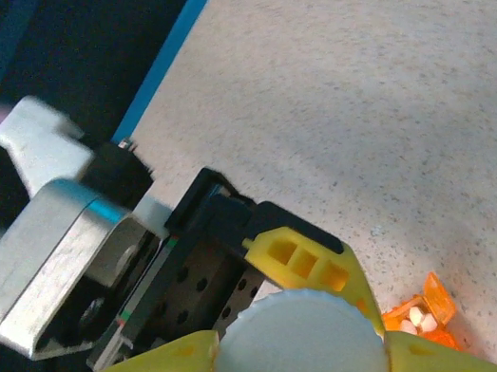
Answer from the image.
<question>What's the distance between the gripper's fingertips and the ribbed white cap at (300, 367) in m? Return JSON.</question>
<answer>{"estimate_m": 0.013}</answer>
